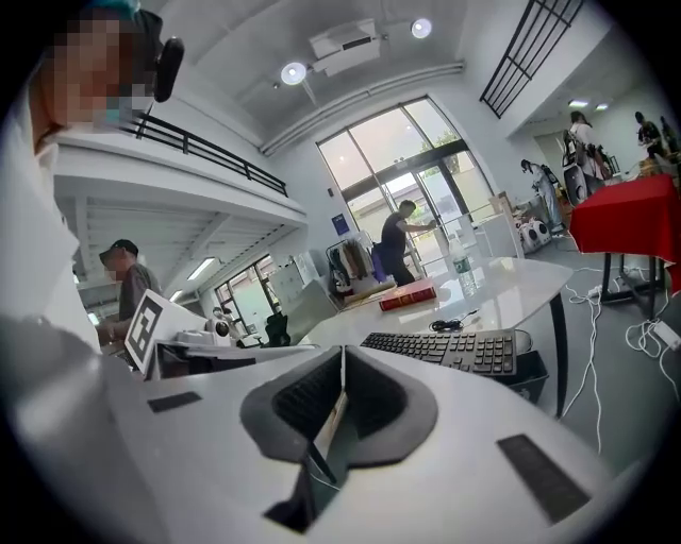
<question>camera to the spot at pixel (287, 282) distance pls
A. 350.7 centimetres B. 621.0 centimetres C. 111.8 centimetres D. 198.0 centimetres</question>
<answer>A</answer>
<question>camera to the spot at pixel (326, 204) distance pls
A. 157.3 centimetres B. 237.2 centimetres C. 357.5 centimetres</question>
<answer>C</answer>
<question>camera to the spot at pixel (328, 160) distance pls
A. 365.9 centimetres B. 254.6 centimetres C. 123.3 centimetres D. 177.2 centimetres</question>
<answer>A</answer>
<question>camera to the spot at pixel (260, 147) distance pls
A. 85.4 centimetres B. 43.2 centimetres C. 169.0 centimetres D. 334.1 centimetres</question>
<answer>D</answer>
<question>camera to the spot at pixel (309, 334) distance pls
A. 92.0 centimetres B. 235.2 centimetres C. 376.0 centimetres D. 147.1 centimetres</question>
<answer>A</answer>
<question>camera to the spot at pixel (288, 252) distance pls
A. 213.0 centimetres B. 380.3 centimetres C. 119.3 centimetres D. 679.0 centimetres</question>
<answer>B</answer>
